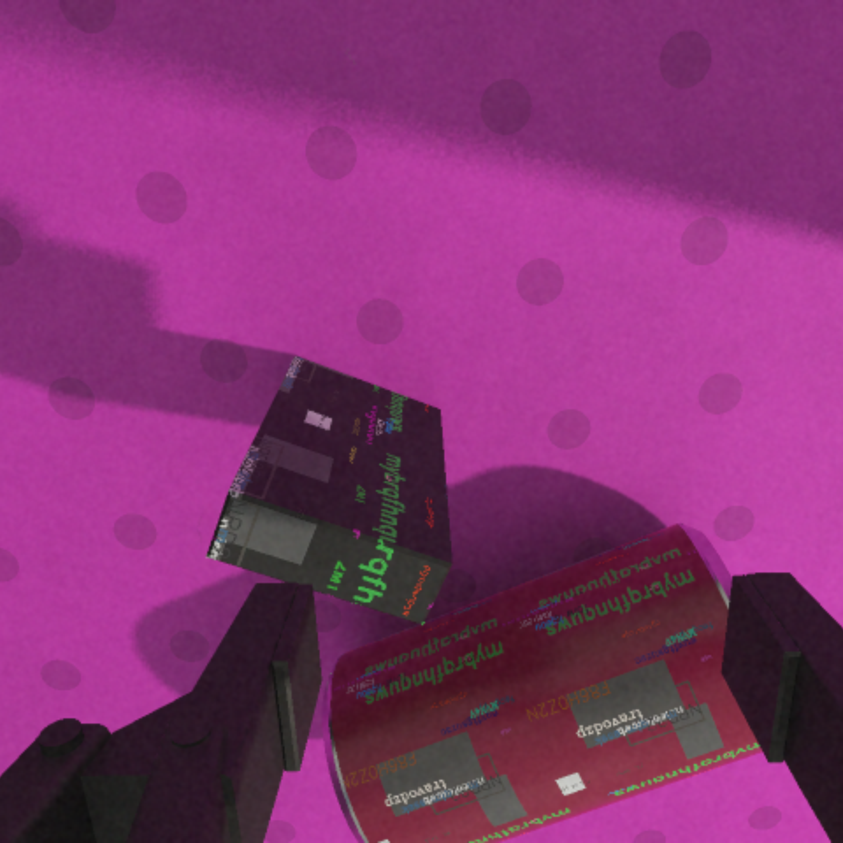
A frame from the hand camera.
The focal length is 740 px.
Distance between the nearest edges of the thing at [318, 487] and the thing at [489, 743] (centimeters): 4.2
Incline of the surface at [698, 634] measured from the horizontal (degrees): 45
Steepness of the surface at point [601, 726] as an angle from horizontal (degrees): 22
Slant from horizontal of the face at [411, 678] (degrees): 72
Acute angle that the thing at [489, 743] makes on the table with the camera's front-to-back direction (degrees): 66
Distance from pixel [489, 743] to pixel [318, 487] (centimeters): 9.1
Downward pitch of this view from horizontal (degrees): 67
